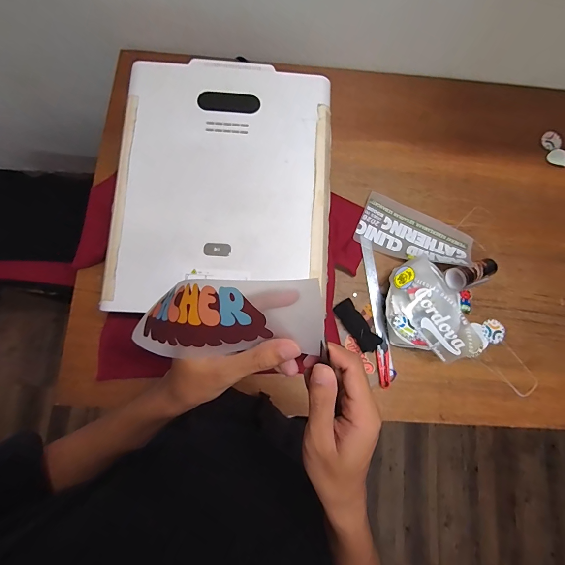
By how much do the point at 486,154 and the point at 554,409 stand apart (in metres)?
0.651

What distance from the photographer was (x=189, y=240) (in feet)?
1.931

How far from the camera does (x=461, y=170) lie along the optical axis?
2.749 ft

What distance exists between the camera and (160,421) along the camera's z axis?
295mm

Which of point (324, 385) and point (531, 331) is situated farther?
point (531, 331)

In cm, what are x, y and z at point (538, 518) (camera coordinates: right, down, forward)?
(113.4, 104.7, 142.7)

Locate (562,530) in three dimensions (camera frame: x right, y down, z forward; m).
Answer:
(1.254, 1.111, 1.439)

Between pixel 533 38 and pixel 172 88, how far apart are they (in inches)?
37.36

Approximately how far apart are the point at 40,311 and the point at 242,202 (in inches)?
53.53

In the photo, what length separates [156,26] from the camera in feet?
4.689

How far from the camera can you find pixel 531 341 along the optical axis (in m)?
0.768

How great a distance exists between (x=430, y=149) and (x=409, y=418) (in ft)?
2.223

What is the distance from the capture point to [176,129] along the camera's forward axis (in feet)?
2.061

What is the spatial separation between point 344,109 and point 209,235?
53.6 centimetres

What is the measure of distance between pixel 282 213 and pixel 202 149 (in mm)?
206

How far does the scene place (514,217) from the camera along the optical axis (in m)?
0.828

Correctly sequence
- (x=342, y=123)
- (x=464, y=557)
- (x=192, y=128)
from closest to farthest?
(x=192, y=128)
(x=342, y=123)
(x=464, y=557)

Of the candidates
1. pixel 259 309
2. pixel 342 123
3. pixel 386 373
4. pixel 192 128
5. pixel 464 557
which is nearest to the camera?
pixel 259 309

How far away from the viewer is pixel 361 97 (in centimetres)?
86.3

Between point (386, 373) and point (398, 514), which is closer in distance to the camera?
point (386, 373)

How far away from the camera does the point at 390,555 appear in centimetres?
137.2

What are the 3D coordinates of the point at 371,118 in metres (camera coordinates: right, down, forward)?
(0.237, -0.437, 0.858)

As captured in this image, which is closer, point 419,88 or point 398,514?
point 419,88
